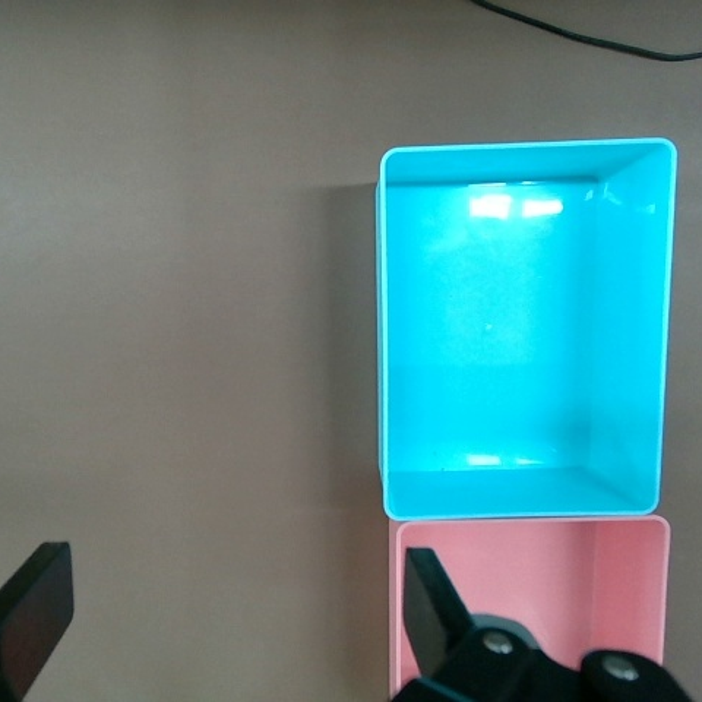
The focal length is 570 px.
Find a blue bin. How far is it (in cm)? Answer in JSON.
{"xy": [525, 252], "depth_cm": 56.1}
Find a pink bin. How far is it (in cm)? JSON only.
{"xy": [584, 581], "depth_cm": 59.6}
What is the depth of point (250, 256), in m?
0.57
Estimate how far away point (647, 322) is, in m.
0.48
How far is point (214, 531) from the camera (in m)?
0.61
